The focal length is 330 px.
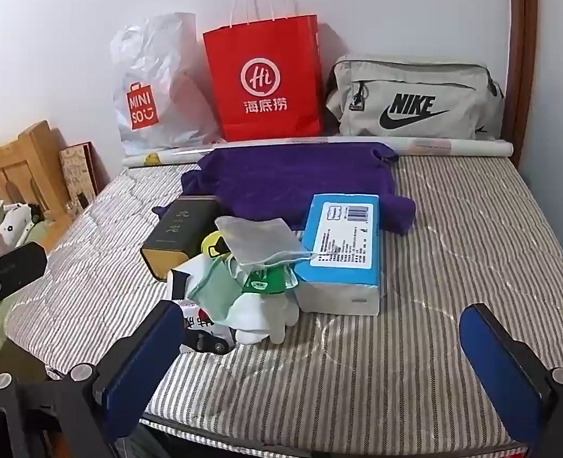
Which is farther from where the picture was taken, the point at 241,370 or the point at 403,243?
the point at 403,243

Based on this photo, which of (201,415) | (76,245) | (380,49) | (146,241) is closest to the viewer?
(201,415)

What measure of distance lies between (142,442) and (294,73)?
0.713 metres

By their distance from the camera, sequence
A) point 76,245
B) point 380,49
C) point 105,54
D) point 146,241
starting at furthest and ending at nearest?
point 105,54 → point 380,49 → point 76,245 → point 146,241

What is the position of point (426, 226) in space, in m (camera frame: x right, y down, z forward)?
(0.211, -0.002, 0.442)

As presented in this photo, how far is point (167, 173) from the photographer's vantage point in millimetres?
688

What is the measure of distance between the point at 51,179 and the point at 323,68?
97.9 cm

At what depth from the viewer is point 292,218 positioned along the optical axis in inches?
18.35

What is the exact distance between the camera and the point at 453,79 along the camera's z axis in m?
0.542

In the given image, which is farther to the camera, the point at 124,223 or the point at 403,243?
the point at 124,223

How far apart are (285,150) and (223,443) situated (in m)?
0.511

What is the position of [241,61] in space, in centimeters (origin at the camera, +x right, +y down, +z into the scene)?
(-9.1, -34.4, 61.2)

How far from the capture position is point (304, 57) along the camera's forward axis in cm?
58.7

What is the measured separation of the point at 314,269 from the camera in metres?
0.334

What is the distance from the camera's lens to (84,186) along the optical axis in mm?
987

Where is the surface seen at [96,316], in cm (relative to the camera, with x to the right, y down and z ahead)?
(-26.8, 12.6, 40.1)

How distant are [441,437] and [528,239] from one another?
32.0cm

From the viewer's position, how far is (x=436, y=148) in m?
0.570

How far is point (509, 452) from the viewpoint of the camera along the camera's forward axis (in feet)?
0.676

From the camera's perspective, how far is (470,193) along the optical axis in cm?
48.2

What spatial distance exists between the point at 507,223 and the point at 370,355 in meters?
0.311

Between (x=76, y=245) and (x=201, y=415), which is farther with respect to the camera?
(x=76, y=245)

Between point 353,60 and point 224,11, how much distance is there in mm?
342
